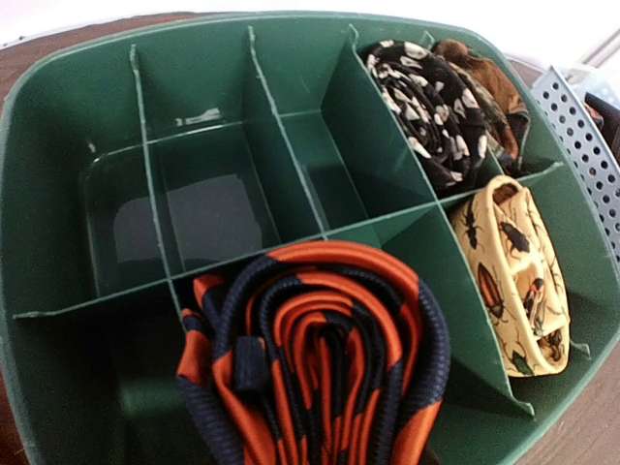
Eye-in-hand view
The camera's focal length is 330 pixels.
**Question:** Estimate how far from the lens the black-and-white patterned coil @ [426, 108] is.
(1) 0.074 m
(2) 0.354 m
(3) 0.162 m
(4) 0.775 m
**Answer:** 3

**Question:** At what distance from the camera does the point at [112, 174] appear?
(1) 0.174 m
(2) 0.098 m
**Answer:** 1

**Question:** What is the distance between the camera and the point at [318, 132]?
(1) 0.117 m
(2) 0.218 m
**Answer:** 2

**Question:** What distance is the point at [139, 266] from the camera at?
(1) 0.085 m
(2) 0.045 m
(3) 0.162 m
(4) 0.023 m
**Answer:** 3

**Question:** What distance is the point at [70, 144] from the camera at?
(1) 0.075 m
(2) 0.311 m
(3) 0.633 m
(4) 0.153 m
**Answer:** 4

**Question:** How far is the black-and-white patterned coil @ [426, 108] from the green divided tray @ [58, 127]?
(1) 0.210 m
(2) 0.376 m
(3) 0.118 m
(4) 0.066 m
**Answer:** 1

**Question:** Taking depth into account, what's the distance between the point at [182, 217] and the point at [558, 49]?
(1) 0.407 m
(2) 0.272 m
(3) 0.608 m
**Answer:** 3

